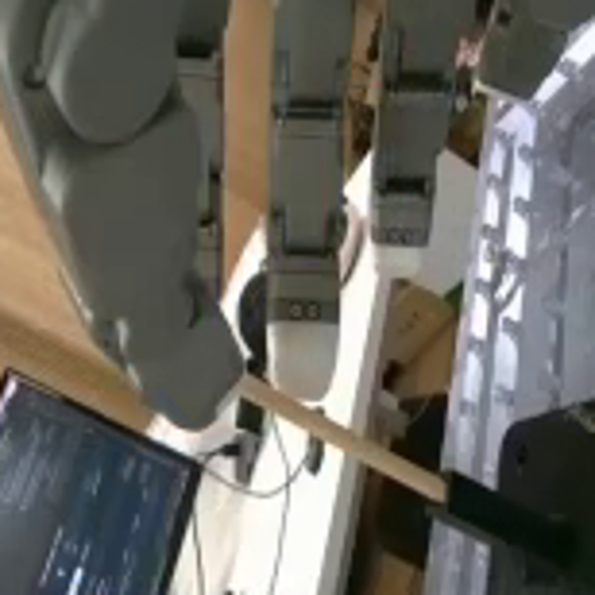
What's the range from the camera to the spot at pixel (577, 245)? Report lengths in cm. The depth is 21.9 cm.
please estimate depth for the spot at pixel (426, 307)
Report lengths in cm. Close to 196.9 cm.
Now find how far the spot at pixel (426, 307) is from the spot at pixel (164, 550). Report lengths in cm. 137.8 cm
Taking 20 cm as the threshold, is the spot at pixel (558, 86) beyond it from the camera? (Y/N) Y
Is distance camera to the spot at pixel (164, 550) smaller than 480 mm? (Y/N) N
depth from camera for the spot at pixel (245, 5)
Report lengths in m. Its depth is about 3.220 m.
